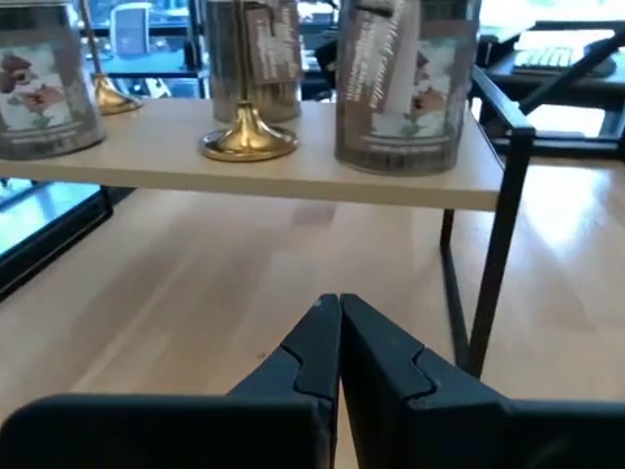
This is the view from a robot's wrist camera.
From where the picture was taken, point (271, 298) is about 376 mm away.
For point (511, 355) versus point (501, 233), the deeper object is point (511, 355).
Between point (591, 192) and point (14, 249), the nearer to the camera turns out to be point (14, 249).
Point (529, 229) lies at roughly 484 mm from the camera.
Point (231, 312) sits 360 mm from the camera.
